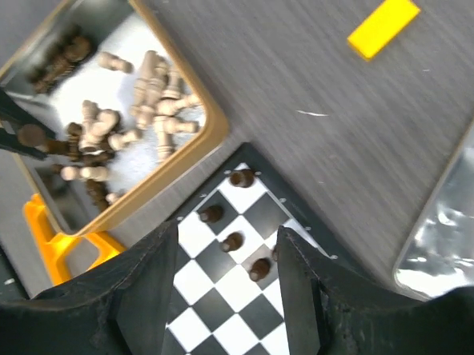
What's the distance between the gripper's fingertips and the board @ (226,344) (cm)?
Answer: 21 cm
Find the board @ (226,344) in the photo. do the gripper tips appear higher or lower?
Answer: higher
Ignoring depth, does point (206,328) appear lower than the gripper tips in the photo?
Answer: yes
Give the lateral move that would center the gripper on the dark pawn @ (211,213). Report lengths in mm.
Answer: 15 mm left
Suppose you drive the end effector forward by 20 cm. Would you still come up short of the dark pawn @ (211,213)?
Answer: no
